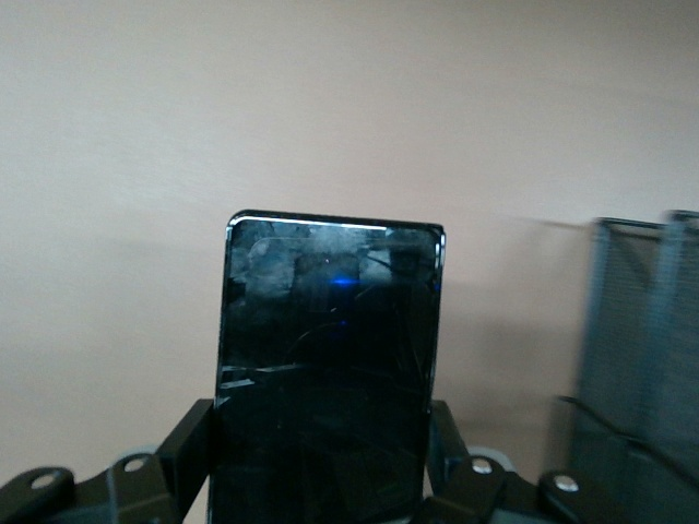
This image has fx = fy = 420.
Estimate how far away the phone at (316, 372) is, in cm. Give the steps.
Actual span ≈ 7.2 cm
Edges: (217, 365), (433, 381)
Apparent span = √((433 − 217)² + (381 − 365)²) = 217 px
Distance = focal length × actual span ÷ apparent span = 420 × 7.2 ÷ 217 = 13.9 cm
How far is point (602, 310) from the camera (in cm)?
29.2
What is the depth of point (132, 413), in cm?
28.9
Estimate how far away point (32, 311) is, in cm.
28.2
